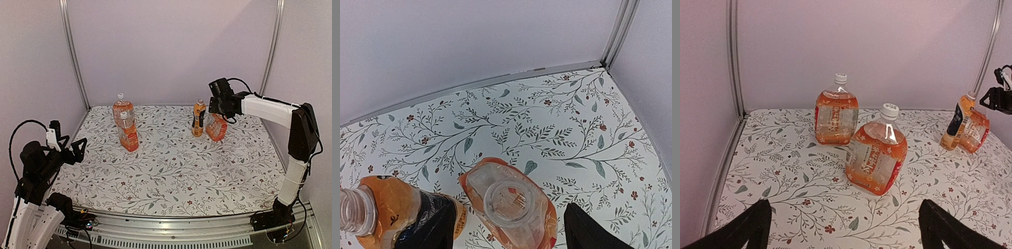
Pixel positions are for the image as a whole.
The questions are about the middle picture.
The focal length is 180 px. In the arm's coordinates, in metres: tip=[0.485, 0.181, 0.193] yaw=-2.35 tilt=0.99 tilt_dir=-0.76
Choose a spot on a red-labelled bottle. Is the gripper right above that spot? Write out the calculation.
Red-labelled bottle: pixel (511, 205)
Going straight down, the gripper lands at: (510, 216)
Error right in the image ≈ 0.001 m
Error up in the image ≈ 0.009 m
Image right, in the arm's axes = (cos(yaw), sin(yaw)) = (cos(-2.35), sin(-2.35)) = (-0.703, -0.711)
Image up, in the arm's axes = (-sin(yaw), cos(yaw)) = (0.711, -0.703)
Move = error right × image right + error up × image up = 0.001 × (-0.703, -0.711) + 0.009 × (0.711, -0.703) = (0.006, -0.007) m
Goal = tip + move = (0.485, 0.181) + (0.006, -0.007) = (0.491, 0.174) m
Length of the move = √(0.006² + (-0.007)²) = 0.009 m
Lined up (within 0.02 m)? 0.009 < 0.02, so yes
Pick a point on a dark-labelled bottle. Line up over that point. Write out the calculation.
Dark-labelled bottle: pixel (402, 218)
Going straight down, the gripper lands at: (510, 216)
Error right in the image ≈ -0.074 m
Error up in the image ≈ -0.009 m
Image right, in the arm's axes = (cos(yaw), sin(yaw)) = (cos(-2.35), sin(-2.35)) = (-0.703, -0.711)
Image up, in the arm's axes = (-sin(yaw), cos(yaw)) = (0.711, -0.703)
Move = error right × image right + error up × image up = -0.074 × (-0.703, -0.711) + (-0.009) × (0.711, -0.703) = (0.046, 0.059) m
Goal = tip + move = (0.485, 0.181) + (0.046, 0.059) = (0.531, 0.240) m
Length of the move = √(0.046² + 0.059²) = 0.075 m
Lined up before moving (within 0.02 m)? 0.075 ≥ 0.02, so no
